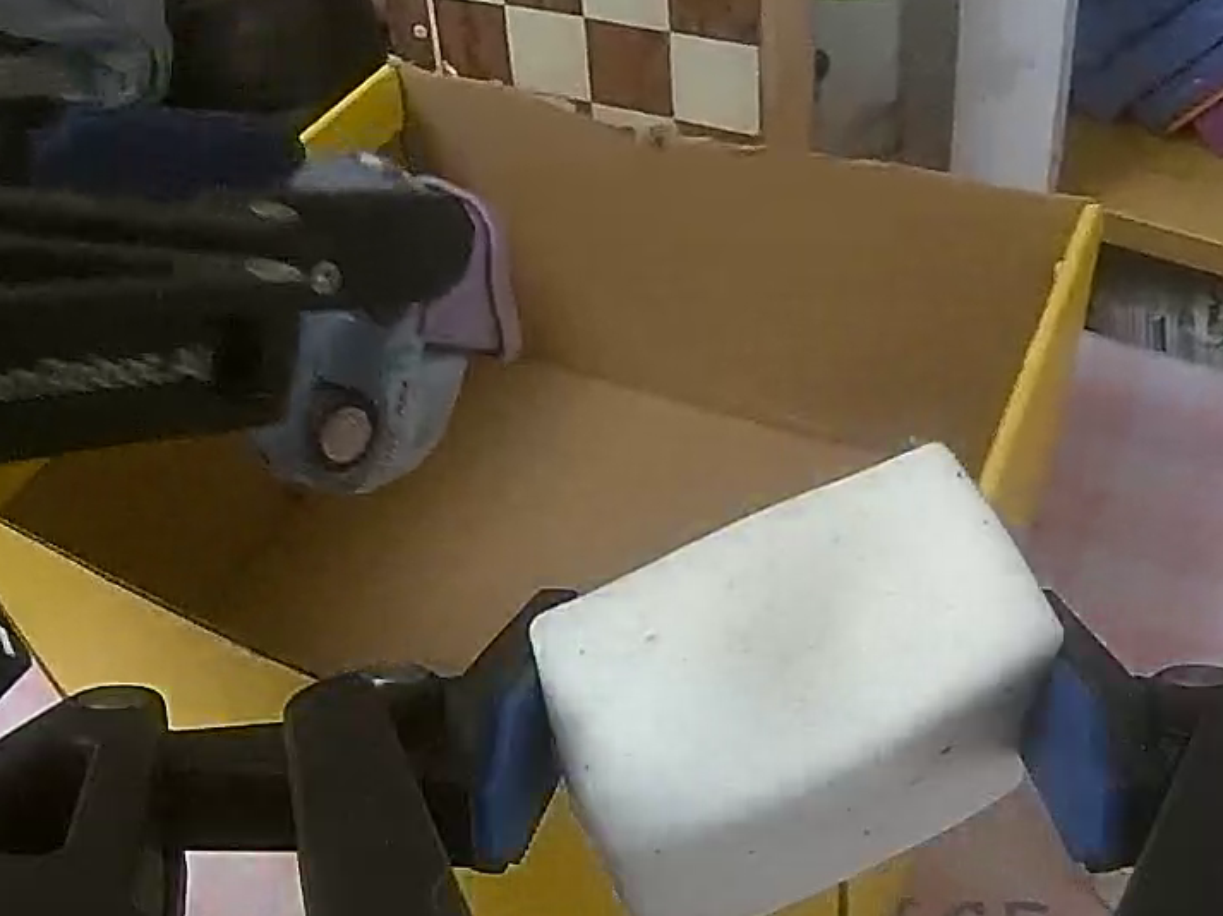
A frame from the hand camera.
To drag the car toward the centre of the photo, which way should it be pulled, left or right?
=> Right.
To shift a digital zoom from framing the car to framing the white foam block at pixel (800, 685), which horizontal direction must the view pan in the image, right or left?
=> Right.
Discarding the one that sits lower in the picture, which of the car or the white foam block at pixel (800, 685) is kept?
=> The car.
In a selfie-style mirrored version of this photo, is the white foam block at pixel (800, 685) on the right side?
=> No.
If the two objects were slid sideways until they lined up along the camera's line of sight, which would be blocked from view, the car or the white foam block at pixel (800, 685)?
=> The car.
